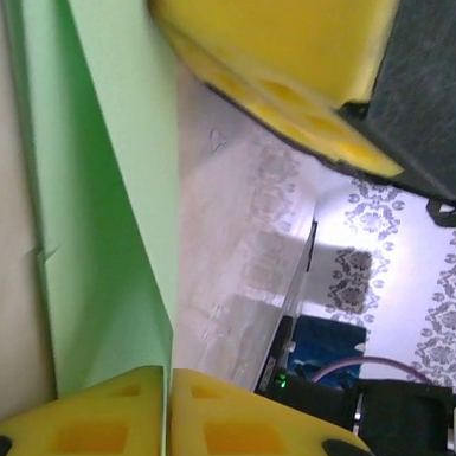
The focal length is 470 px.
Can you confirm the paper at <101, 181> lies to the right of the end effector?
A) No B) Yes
A
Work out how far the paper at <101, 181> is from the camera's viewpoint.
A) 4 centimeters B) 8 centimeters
B
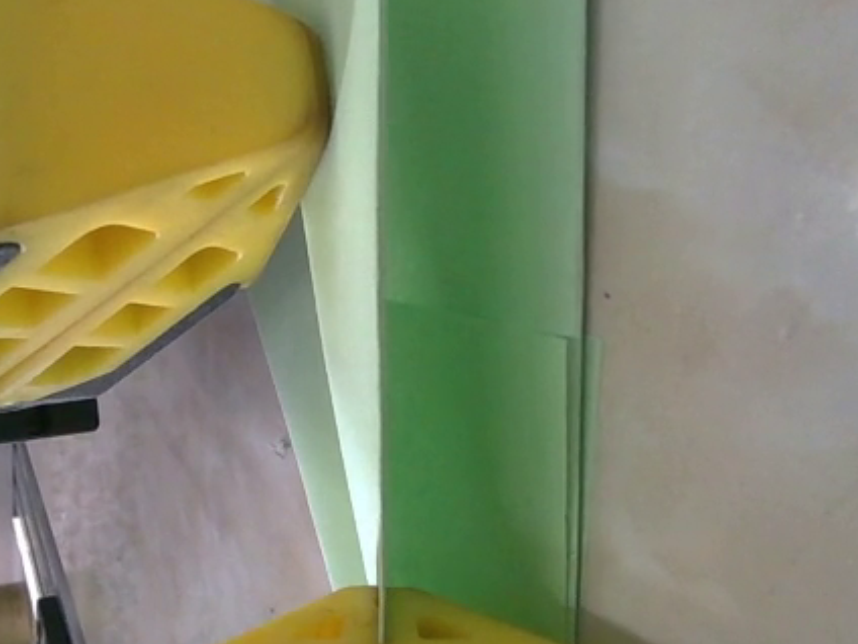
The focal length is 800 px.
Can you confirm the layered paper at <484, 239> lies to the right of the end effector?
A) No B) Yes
B
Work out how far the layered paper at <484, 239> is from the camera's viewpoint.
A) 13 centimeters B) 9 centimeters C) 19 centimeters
B
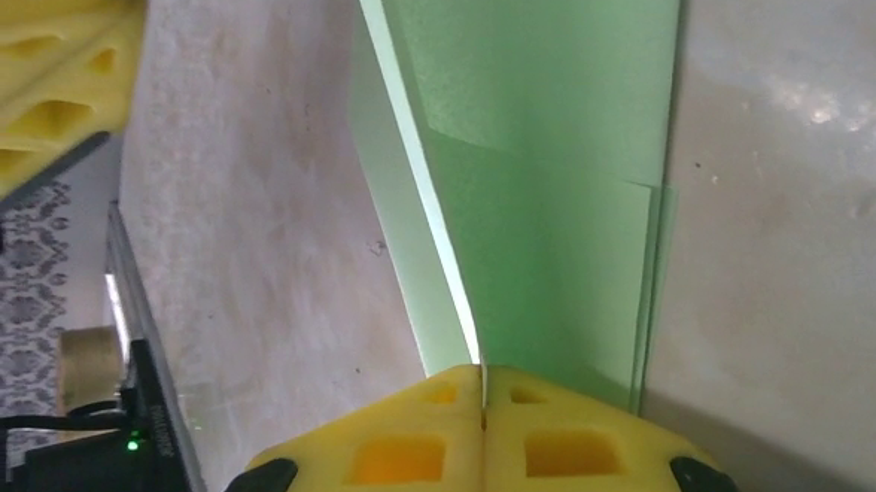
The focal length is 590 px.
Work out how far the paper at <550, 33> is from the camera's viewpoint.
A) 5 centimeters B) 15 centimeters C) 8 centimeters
C
